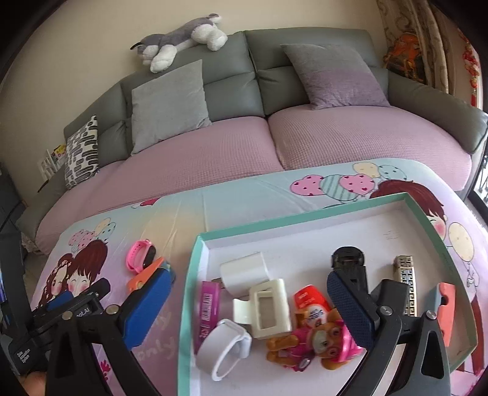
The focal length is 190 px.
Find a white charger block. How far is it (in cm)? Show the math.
Pixel: (244, 271)
Edge pixels: (222, 283), (267, 269)
Size in the image = √((267 − 222)² + (283 − 269)²) = 47 px
Physical size ≈ 4.2 cm
Distance from the camera = focal length × physical size ÷ size in the image = 190 × 4.2 ÷ 47 = 17.0 cm
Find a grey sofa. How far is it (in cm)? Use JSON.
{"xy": [232, 79], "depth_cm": 73.2}
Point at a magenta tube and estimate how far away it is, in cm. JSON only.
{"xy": [207, 308], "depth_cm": 15.5}
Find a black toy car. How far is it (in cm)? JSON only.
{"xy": [349, 259], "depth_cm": 15.9}
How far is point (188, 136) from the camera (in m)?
0.647
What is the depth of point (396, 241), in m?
0.174
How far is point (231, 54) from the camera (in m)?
0.684
